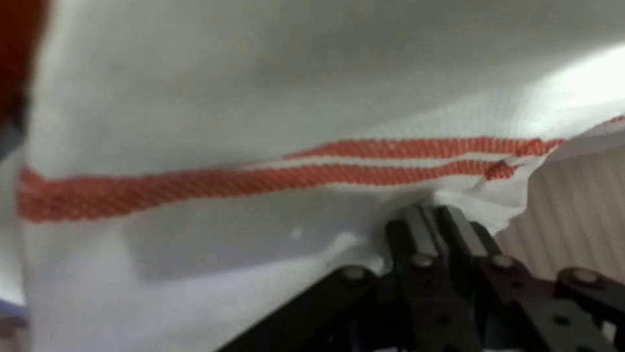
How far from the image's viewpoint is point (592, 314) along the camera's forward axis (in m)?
0.11

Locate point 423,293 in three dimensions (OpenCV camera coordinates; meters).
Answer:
(0.025, 0.027, 0.108)

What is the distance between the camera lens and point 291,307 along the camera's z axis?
0.351 feet

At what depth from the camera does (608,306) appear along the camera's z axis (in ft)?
0.35

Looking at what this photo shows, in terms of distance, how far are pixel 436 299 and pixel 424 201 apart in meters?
0.09

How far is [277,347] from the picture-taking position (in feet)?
0.31

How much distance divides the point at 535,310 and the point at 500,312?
1.5cm

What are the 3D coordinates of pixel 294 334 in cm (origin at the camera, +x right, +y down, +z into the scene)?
(-0.4, 3.2, 9.7)

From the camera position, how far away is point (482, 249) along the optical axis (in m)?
0.14

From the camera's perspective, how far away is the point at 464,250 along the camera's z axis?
0.14 m

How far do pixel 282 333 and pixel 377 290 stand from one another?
3.0 centimetres

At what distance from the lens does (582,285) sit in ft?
0.37

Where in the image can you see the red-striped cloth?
(218, 114)

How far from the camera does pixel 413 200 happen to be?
0.19m
